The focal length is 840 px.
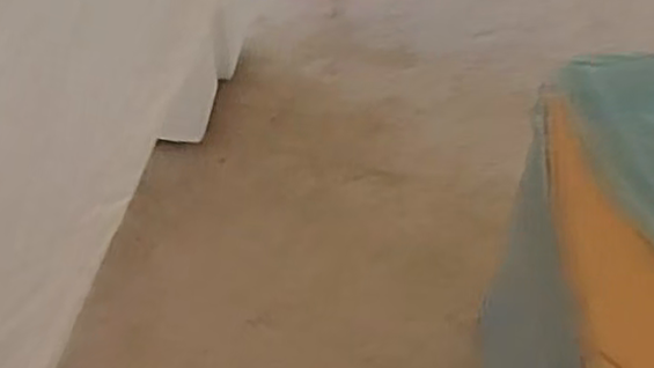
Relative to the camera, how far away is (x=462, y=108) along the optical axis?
1373mm

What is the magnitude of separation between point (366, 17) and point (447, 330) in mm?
610

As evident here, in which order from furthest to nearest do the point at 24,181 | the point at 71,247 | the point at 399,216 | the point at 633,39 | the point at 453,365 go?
the point at 633,39 > the point at 399,216 > the point at 453,365 > the point at 71,247 > the point at 24,181

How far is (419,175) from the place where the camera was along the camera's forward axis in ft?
4.255

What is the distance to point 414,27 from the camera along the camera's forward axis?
1489mm

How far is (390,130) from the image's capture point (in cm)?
134.8

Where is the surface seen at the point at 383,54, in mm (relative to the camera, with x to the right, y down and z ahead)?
(98, -223, 1451)

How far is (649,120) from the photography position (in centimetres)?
57.5

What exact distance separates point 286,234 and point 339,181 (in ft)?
0.407

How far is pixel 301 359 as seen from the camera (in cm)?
109.7

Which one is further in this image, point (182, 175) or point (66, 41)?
point (182, 175)

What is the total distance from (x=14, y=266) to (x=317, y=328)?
50.5cm

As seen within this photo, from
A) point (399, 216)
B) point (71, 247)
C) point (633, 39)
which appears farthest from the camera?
point (633, 39)

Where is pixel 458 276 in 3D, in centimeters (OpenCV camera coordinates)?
(18.7, 13.0, 119.4)

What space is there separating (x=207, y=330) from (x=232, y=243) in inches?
5.56

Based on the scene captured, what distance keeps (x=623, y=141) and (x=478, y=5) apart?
3.340 ft

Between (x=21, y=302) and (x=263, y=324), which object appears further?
(x=263, y=324)

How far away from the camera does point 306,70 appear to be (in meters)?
1.411

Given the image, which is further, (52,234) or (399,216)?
(399,216)

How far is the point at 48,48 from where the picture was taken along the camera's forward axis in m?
0.690

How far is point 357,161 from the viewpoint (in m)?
1.308

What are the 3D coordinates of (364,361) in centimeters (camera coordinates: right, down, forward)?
(4.8, 23.0, 109.3)

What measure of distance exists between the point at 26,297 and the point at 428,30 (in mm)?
950
